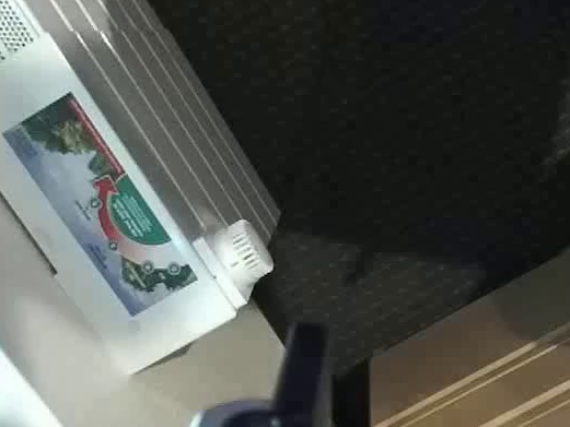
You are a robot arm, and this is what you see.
**Estimate how far the heater label at <100, 202> lies from point <381, 401> in the physical scene. [meters]**
0.59 meters

**What's the camera depth reading for the heater label at <100, 202>? [meters]**
0.79 meters

**In terms of distance to the camera, which is greater: point <100, 76> or point <363, 111>?**
point <363, 111>

